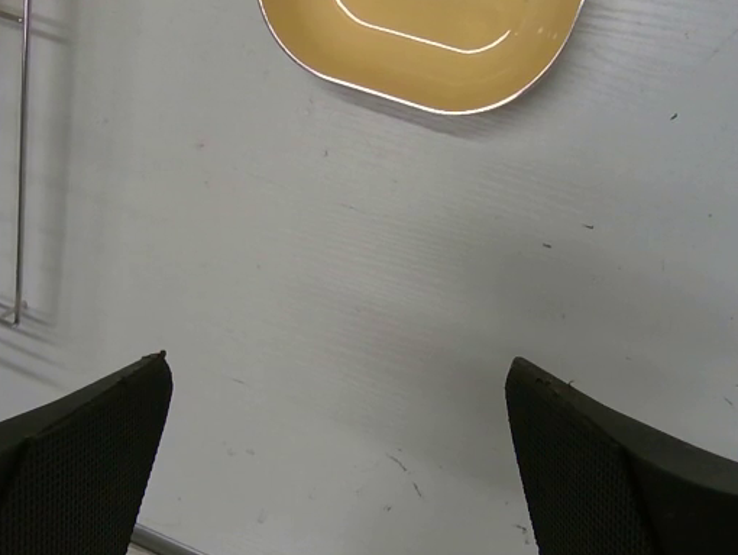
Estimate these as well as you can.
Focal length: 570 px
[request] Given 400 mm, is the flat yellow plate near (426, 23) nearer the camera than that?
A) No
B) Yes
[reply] B
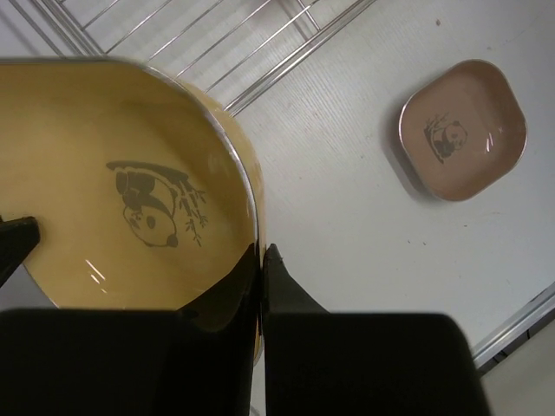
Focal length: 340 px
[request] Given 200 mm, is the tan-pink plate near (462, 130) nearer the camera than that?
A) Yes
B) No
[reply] B
